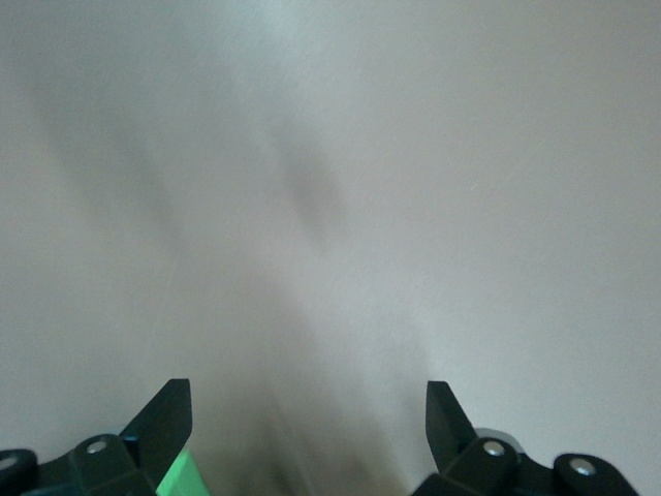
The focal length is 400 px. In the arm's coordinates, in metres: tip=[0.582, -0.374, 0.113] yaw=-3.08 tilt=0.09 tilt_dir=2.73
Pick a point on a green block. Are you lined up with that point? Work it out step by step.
Green block: at (182, 481)
Where the gripper would land: (305, 319)
Error right in the image ≈ -0.086 m
Error up in the image ≈ -0.103 m
Image right, in the arm's axes = (cos(yaw), sin(yaw)) = (cos(-3.08), sin(-3.08)) = (-0.998, -0.062)
Image up, in the arm's axes = (-sin(yaw), cos(yaw)) = (0.062, -0.998)
Move = error right * image right + error up * image up = -0.086 * (-0.998, -0.062) + (-0.103) * (0.062, -0.998) = (0.079, 0.108) m
Goal = tip + move = (0.582, -0.374) + (0.079, 0.108) = (0.661, -0.266) m
Distance to move = sqrt(0.079^2 + 0.108^2) = 0.134 m
Lined up (within 0.02 m)? 0.134 >= 0.02, so no
